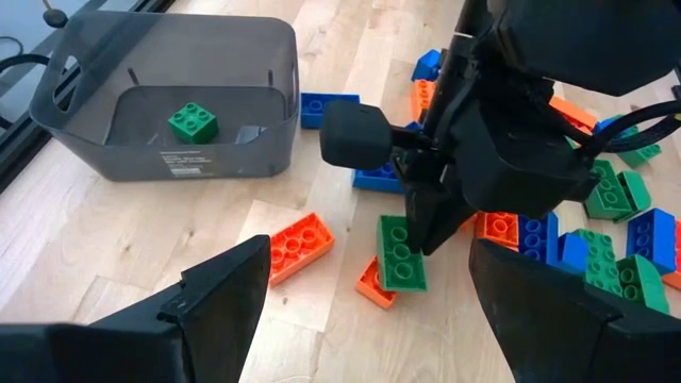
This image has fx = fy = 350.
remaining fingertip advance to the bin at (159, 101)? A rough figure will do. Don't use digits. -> Twenty-nine centimetres.
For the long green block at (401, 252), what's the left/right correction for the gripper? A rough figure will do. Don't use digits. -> Four centimetres to the right.
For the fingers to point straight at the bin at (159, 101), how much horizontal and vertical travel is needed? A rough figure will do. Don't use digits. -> Twenty-one centimetres to the left; two centimetres up.
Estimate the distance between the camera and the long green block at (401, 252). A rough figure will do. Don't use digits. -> Twenty-seven centimetres.
